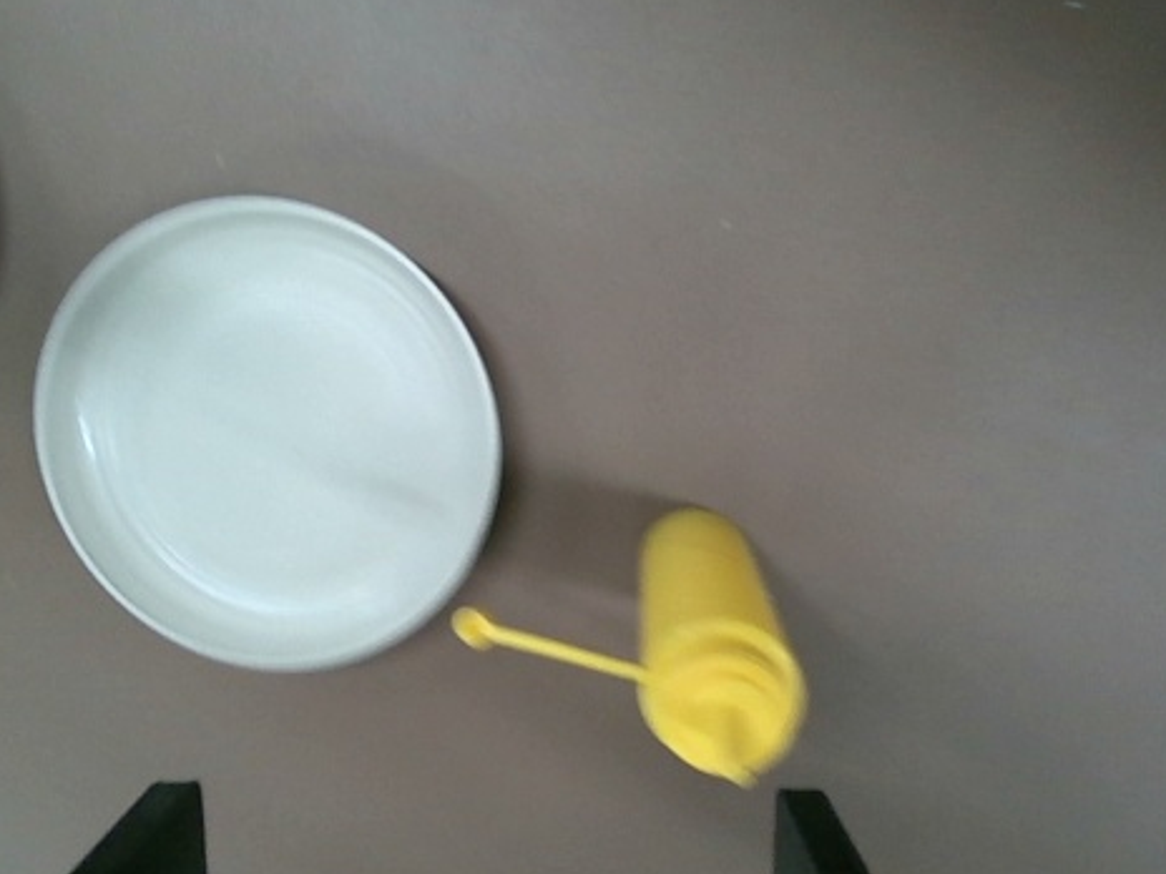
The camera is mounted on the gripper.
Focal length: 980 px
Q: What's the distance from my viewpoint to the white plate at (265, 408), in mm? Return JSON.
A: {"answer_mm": 423}
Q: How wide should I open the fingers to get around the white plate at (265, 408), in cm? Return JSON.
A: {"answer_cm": 20.2}
